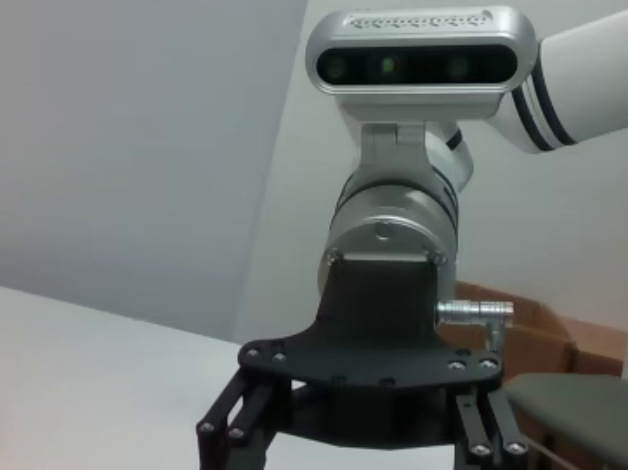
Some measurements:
| measured depth of pixel (287, 375) (cm) | 42 |
| farther from camera (pixel (33, 285) vs pixel (399, 354)) | pixel (33, 285) |
| excess range of pixel (42, 342) relative to pixel (347, 337) (cm) | 28 |
| farthest of pixel (71, 84) and pixel (0, 361) | pixel (71, 84) |
| distance between pixel (0, 361) and pixel (33, 285) (cm) | 24 |
| true distance pixel (42, 342) to pixel (399, 354) (cm) | 37 |
